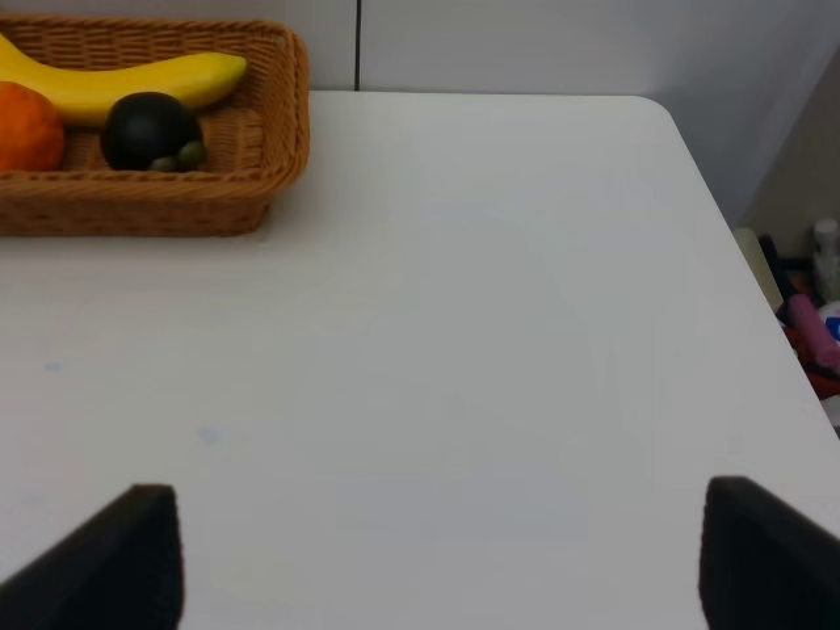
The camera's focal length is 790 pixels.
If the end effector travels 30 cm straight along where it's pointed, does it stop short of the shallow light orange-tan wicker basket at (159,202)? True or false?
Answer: true
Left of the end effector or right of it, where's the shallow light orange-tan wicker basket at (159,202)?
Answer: Looks like left.
